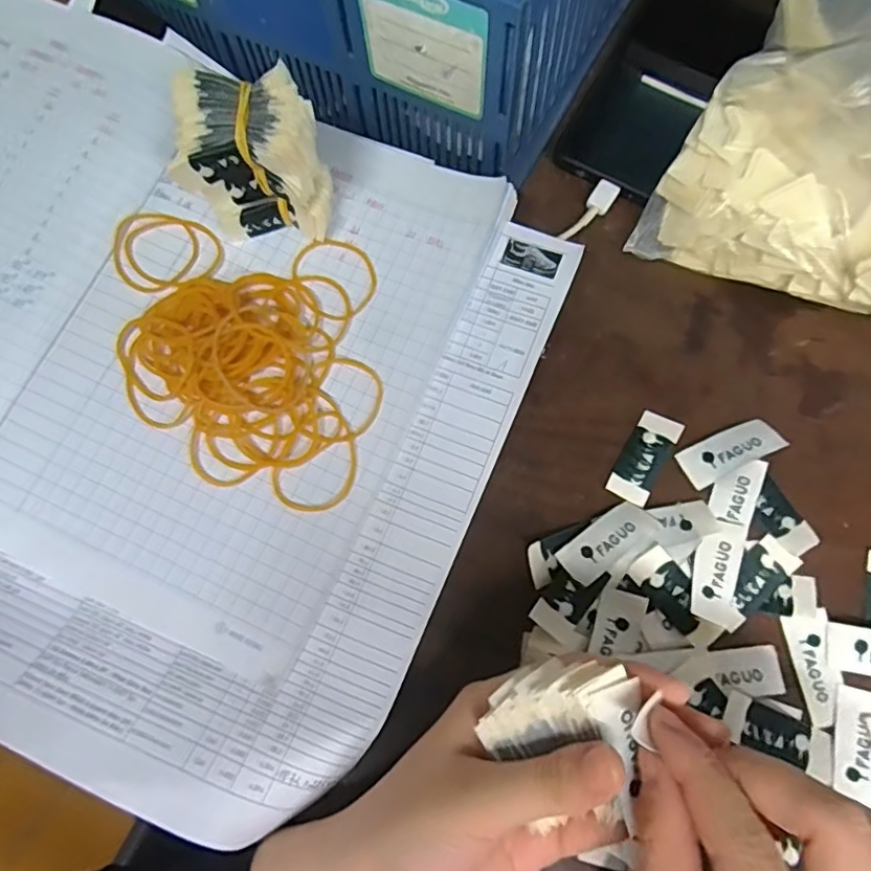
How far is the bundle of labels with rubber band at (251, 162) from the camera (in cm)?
27.0
